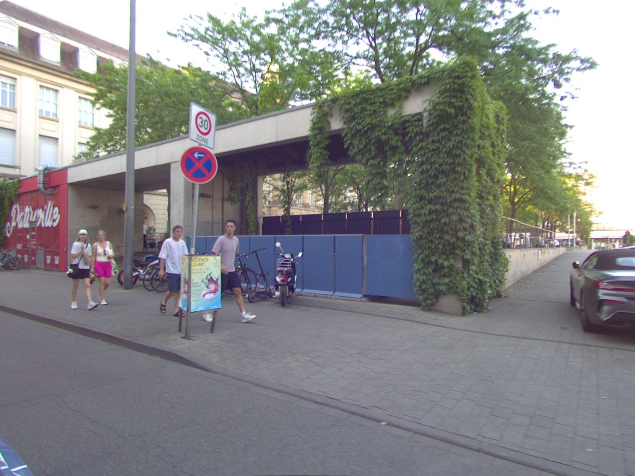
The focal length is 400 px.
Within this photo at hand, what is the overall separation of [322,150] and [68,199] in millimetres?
14957

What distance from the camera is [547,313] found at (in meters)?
8.17

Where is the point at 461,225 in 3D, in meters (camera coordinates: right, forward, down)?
(2.84, 7.97, -0.25)

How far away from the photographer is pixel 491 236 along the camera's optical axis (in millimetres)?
9061

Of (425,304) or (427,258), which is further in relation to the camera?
(425,304)

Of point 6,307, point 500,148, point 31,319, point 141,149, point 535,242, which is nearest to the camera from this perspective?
point 31,319

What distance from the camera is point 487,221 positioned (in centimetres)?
884

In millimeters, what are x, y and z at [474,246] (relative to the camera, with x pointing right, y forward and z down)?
(3177, 8168, 177)

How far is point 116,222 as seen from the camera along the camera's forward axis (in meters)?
20.6

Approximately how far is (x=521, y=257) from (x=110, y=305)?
42.6 feet

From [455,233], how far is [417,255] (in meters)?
0.96

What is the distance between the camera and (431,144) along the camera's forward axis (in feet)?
27.1

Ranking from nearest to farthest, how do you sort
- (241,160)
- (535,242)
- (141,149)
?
1. (241,160)
2. (141,149)
3. (535,242)

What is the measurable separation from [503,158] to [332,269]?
5655 millimetres

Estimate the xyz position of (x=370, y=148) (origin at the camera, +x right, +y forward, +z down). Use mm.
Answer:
(1227, 9238, -2005)

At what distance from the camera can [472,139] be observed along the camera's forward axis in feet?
26.2

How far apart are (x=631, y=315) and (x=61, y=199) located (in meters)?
21.7

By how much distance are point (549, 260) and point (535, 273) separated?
6.92m

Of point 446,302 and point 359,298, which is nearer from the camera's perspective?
point 446,302

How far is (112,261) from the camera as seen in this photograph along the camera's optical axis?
9.77m

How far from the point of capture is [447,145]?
8110 mm

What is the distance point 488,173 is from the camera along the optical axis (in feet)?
29.7

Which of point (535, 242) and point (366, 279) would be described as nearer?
point (366, 279)
